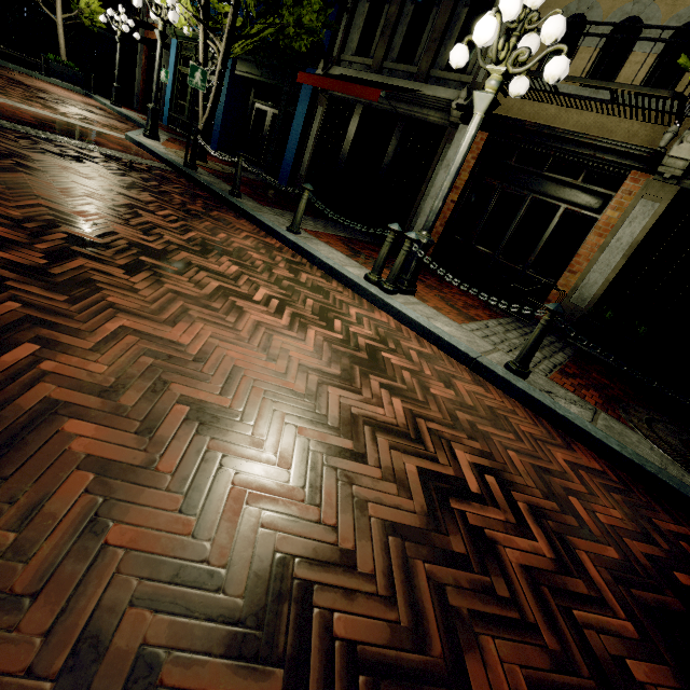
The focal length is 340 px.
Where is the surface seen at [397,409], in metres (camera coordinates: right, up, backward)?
(0.40, -0.49, -2.66)

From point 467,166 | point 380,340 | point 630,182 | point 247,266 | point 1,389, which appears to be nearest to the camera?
point 1,389

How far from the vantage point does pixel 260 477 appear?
1.70 meters

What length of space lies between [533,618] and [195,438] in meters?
1.80

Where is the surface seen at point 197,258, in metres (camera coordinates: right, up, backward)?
(-1.65, 0.97, -3.86)

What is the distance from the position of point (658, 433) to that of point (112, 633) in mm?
5063

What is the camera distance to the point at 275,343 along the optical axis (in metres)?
2.86

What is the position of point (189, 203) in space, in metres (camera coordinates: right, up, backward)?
(-2.65, 2.41, -5.87)

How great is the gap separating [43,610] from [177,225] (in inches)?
176

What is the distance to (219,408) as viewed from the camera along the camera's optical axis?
2.00 metres

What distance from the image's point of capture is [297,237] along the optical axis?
19.1ft

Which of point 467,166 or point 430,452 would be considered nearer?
point 430,452

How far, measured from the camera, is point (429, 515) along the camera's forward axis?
1869 mm

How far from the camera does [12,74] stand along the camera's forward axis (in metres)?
13.1

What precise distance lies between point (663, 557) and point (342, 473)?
7.42 feet

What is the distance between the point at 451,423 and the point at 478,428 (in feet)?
0.88

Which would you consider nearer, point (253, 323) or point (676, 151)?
point (253, 323)

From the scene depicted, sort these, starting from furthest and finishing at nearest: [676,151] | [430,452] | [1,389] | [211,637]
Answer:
1. [676,151]
2. [430,452]
3. [1,389]
4. [211,637]

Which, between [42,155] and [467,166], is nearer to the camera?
[42,155]

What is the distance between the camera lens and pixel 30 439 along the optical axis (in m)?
1.45

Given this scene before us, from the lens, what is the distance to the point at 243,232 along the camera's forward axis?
18.0 feet

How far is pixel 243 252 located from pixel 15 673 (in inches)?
168

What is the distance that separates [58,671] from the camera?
937mm
